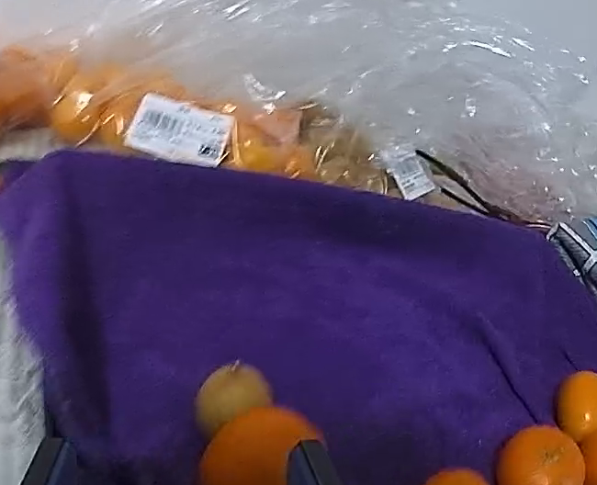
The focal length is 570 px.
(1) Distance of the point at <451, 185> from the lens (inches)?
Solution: 15.6 in
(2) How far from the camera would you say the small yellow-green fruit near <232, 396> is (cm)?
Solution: 17.9 cm
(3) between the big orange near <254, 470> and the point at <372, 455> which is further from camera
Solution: the point at <372, 455>
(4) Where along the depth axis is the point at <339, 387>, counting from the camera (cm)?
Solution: 23.2 cm
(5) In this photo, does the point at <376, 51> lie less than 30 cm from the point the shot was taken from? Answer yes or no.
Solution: no
